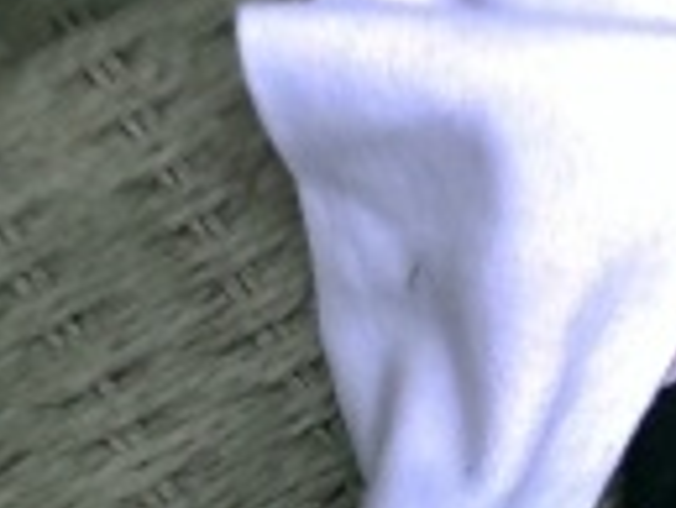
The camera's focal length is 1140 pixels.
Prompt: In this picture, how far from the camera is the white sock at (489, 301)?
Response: about 15.5 cm

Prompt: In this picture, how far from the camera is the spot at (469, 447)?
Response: about 15.5 cm

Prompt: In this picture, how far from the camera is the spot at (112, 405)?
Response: about 18.5 cm

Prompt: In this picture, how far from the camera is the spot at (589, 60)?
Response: about 15.6 cm

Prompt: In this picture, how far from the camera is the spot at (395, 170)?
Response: about 16.4 cm

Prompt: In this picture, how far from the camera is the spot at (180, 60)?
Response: about 19.0 cm

